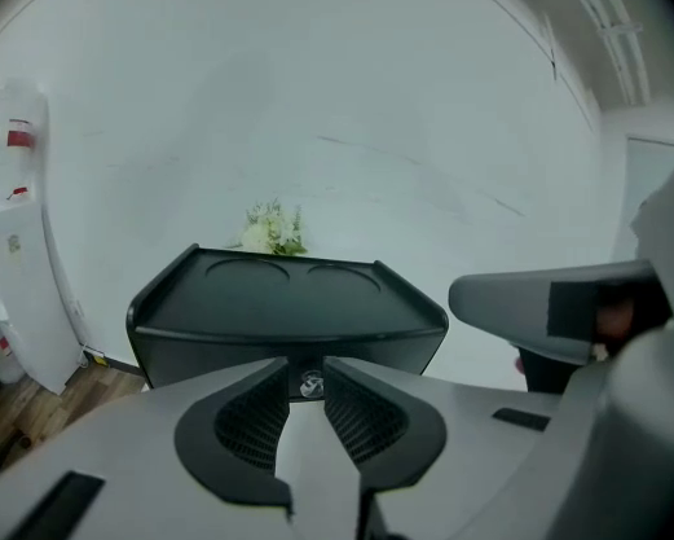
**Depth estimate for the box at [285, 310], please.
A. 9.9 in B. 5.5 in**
B. 5.5 in

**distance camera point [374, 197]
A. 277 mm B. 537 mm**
B. 537 mm

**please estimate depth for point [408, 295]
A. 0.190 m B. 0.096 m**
A. 0.190 m

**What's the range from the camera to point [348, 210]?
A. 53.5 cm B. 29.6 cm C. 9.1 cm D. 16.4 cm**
A. 53.5 cm

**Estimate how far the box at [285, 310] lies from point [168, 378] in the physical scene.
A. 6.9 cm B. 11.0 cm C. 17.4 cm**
B. 11.0 cm

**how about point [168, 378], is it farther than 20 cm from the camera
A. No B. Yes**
A. No

